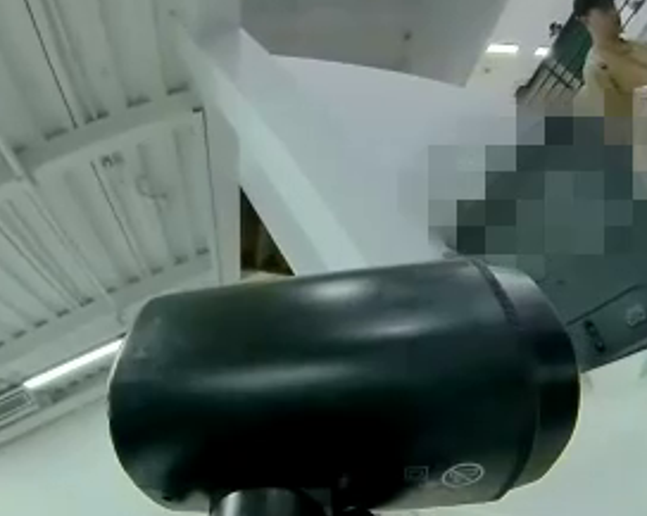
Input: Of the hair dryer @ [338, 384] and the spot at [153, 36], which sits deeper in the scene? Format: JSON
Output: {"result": "spot at [153, 36]"}
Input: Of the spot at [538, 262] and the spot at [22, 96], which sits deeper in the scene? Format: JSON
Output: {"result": "spot at [22, 96]"}
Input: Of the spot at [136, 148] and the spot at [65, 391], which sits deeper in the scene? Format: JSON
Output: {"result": "spot at [65, 391]"}
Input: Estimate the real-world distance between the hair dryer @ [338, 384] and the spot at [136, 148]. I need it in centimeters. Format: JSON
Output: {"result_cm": 243}
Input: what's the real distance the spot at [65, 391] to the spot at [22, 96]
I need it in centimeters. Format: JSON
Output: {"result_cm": 349}
